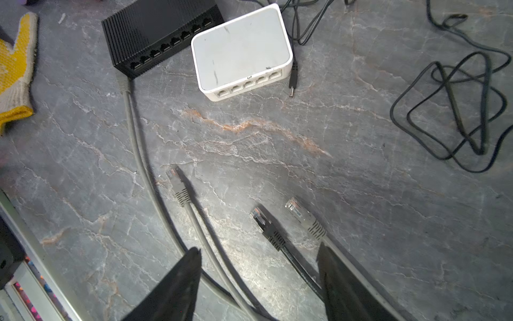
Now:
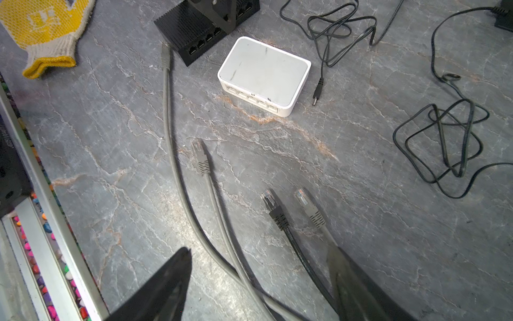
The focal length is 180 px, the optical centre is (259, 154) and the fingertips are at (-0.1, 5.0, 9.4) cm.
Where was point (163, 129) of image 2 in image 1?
[134, 162]
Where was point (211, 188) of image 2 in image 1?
[195, 219]
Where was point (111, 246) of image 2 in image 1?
[110, 297]
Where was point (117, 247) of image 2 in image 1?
[115, 296]
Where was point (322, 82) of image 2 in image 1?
[297, 67]
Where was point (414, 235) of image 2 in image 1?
[433, 226]
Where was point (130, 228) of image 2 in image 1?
[124, 275]
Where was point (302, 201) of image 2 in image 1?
[296, 213]
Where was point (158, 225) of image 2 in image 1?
[151, 266]
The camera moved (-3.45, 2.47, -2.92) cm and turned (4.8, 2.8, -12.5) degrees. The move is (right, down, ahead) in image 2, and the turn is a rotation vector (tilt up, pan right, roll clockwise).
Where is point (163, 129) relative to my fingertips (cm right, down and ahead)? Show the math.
Match in image 1: (134, 162)
Lens distortion: small
Corrected for the turn = (134, 162) rotated by (-4.8, -2.8, 12.5) degrees = (120, 148)
Parallax in x = 120 - 163 = -43 px
Pixels from centre = 120 - 259 = -139 px
Depth = (focal length * move right - pixels from centre * move ahead) / parallax = (180 * (-3.45) - (-139) * (-2.92)) / (-43) = (-621 - 405.88) / (-43) = -1026.88 / (-43) = 23.9 cm
Right of the camera ≈ -12.7 cm
Down from the camera ≈ -3.1 cm
Offset = (right, down, depth) - fingertips = (-12.7, -3.1, 23.9) - (-0.1, 5.0, 9.4) = (-12.6, -8.1, 14.5) cm
Between the fingers? no
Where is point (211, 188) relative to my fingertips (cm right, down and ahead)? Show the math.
Match in image 1: (195, 219)
Lens distortion: small
Corrected for the turn = (195, 219) rotated by (-4.8, -2.8, 12.5) degrees = (168, 221)
Parallax in x = 168 - 211 = -43 px
Pixels from centre = 168 - 259 = -91 px
Depth = (focal length * move right - pixels from centre * move ahead) / parallax = (180 * (-3.45) - (-91) * (-2.92)) / (-43) = (-621 - 265.72) / (-43) = -886.72 / (-43) = 20.6 cm
Right of the camera ≈ -5.4 cm
Down from the camera ≈ 3.7 cm
Offset = (right, down, depth) - fingertips = (-5.4, 3.7, 20.6) - (-0.1, 5.0, 9.4) = (-5.3, -1.3, 11.2) cm
Between the fingers? no
